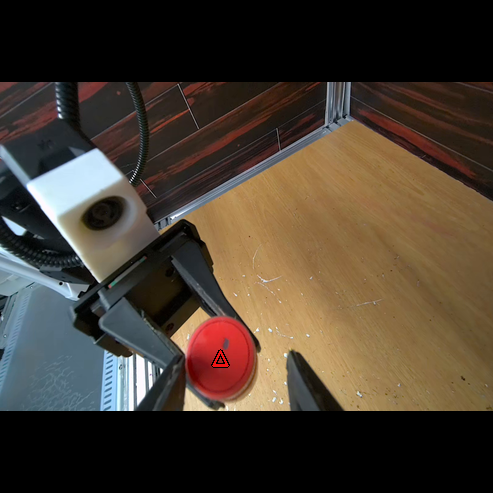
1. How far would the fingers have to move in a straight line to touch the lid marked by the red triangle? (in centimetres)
It's 0.7 cm.
